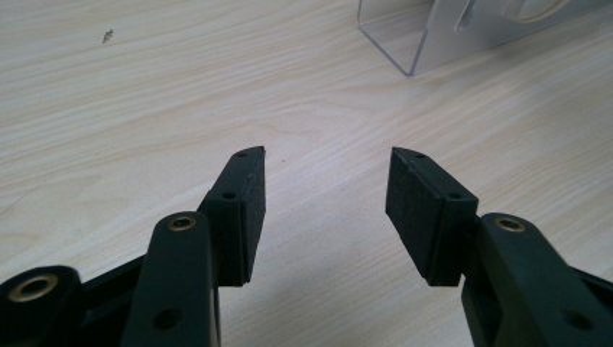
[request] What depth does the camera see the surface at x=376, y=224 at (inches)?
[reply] I'd estimate 5.9 in.
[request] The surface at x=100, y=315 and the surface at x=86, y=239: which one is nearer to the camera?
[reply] Should be the surface at x=100, y=315.
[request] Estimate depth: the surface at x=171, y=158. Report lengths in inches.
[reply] Depth: 6.7 in.
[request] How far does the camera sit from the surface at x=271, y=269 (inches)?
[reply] Approximately 5.4 in.
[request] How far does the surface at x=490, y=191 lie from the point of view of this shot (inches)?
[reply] Maybe 6.4 in.
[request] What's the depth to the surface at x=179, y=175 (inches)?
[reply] About 6.4 in from the camera.
